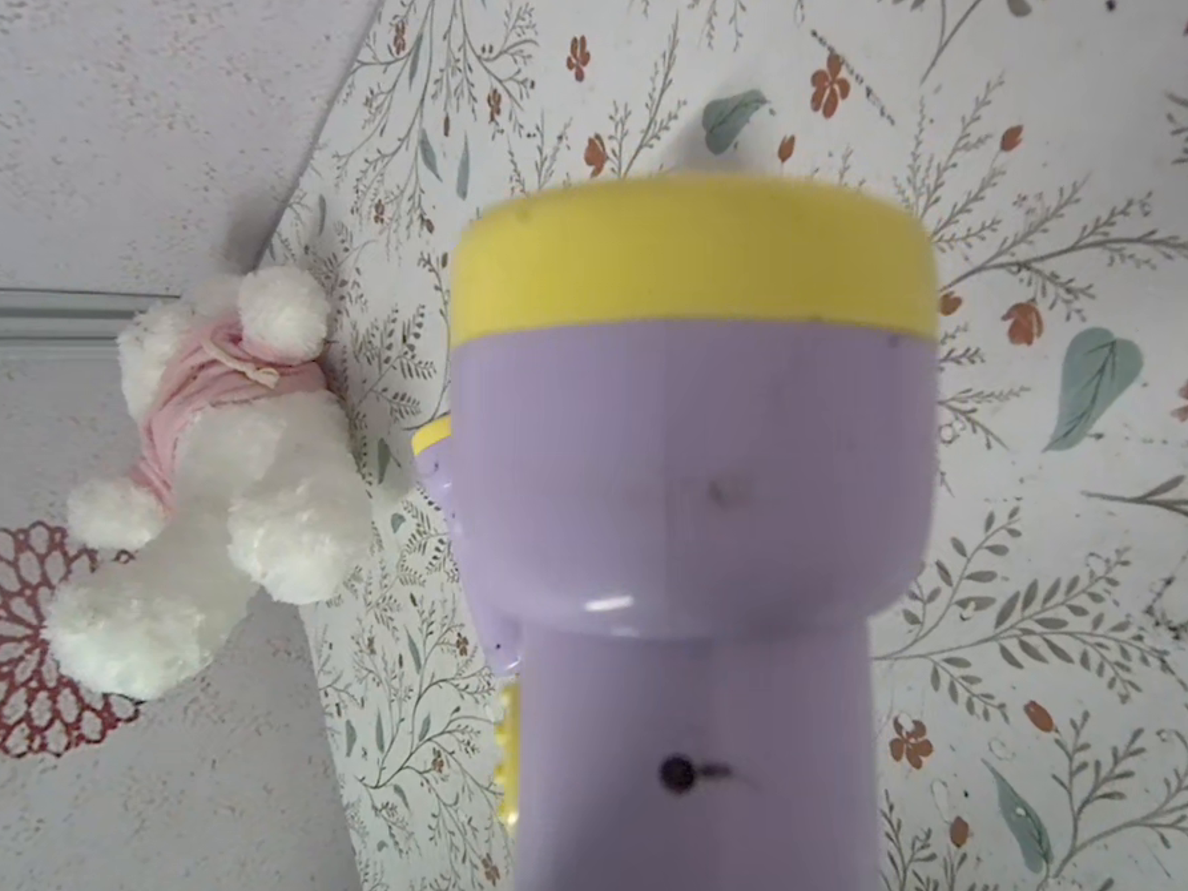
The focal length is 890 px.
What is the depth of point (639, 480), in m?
0.078
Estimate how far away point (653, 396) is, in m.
0.077
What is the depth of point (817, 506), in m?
0.080
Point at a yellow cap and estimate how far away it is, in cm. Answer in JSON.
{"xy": [675, 244], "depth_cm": 7.7}
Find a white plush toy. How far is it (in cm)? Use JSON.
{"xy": [241, 504], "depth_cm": 47.4}
